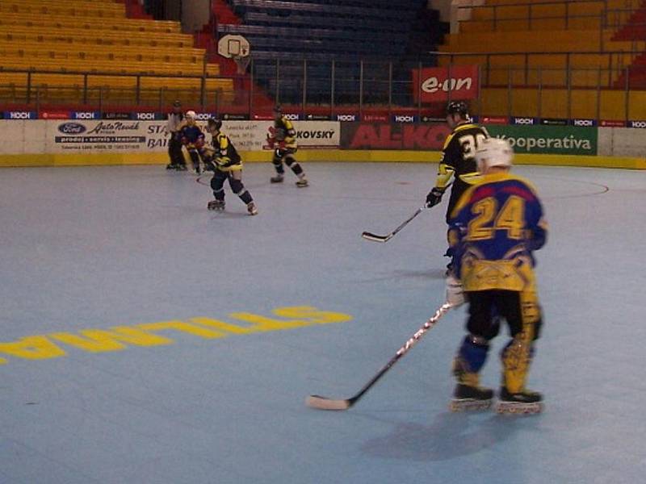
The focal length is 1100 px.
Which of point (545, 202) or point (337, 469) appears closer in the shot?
point (337, 469)

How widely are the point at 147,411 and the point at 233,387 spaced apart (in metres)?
0.74

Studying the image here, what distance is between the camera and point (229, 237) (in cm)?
1420

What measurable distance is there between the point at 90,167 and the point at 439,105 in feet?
37.8

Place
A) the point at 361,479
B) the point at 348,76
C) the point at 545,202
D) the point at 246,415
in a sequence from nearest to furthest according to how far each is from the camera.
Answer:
the point at 361,479 < the point at 246,415 < the point at 545,202 < the point at 348,76

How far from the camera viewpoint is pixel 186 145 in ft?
83.8

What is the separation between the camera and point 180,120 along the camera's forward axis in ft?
92.0

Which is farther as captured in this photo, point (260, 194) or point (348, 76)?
point (348, 76)

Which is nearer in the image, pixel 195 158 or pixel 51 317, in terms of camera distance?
pixel 51 317

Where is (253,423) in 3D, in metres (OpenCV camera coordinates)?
(-0.37, 0.97, 5.89)

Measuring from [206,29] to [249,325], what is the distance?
27.7 metres

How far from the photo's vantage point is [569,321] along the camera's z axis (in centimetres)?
884

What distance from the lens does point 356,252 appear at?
13047 mm

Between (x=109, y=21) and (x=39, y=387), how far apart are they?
27451 millimetres

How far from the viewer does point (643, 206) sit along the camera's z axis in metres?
19.1

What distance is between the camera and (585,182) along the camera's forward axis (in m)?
24.8

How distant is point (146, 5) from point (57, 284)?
28.2 m

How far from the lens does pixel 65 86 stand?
2797 cm

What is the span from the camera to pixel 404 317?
9.05 metres

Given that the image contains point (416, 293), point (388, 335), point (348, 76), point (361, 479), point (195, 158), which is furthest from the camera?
point (348, 76)

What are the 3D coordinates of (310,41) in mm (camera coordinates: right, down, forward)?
(-404, -6478, 35469)

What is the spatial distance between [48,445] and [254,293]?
4.73 metres

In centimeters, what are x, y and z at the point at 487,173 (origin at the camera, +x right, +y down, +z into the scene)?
(91, -38, 607)
